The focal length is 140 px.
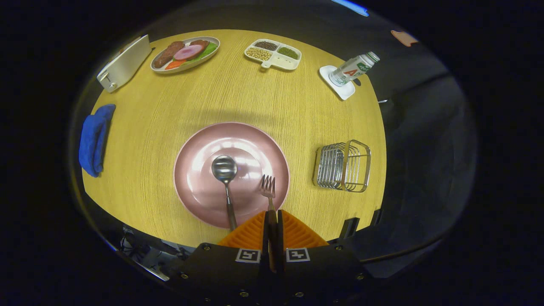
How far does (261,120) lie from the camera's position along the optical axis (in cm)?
27.3

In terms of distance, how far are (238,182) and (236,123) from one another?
11.9 centimetres

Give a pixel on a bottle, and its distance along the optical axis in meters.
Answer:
[353, 68], 0.262 meters

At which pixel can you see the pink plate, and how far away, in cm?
(199, 187), 21.2 cm

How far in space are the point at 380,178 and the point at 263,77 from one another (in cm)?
55.4

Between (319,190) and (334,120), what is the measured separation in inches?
8.58

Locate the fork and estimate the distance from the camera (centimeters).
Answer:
(268, 189), 25.0 centimeters

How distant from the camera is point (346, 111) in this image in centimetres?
36.8

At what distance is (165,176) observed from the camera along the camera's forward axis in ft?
0.647

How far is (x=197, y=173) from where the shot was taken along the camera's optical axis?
0.701 ft

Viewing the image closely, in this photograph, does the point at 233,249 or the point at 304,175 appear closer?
the point at 233,249

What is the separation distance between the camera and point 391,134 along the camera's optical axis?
583 millimetres

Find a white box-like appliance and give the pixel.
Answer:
[124,63]

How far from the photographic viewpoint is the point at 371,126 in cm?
41.3

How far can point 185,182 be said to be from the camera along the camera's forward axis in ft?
0.656

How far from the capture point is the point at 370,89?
474 mm

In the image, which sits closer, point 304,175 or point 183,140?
point 183,140

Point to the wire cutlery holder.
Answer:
[343, 166]

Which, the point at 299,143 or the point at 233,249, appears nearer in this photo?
the point at 233,249

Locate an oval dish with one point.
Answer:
(185, 54)

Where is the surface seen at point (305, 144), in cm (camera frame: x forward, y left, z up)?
(30.2, -6.7, 2.8)

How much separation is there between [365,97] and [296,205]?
54.1 cm

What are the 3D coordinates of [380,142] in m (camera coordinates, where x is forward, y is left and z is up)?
(0.426, -0.415, 0.060)
